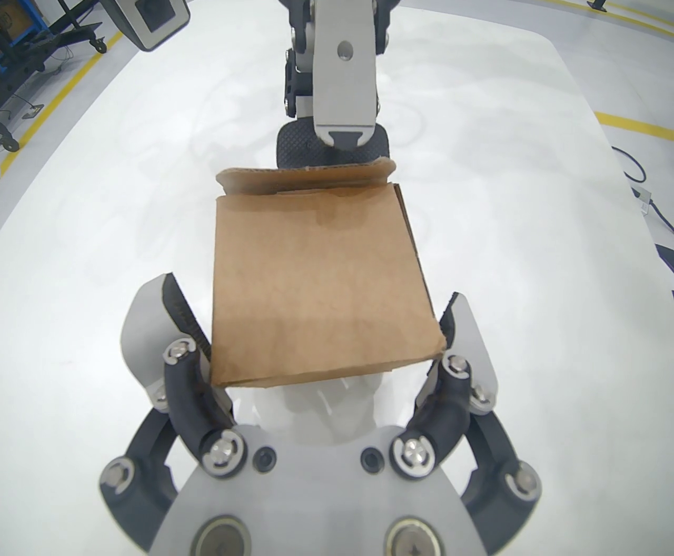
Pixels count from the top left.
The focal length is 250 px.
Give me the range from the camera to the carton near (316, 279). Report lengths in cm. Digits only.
9.5
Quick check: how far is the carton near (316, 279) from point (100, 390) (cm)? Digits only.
16.7
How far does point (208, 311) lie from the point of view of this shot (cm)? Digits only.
17.4
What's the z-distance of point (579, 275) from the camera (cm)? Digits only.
18.6
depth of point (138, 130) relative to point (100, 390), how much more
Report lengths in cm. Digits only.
9.7
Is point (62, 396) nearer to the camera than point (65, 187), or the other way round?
point (62, 396)
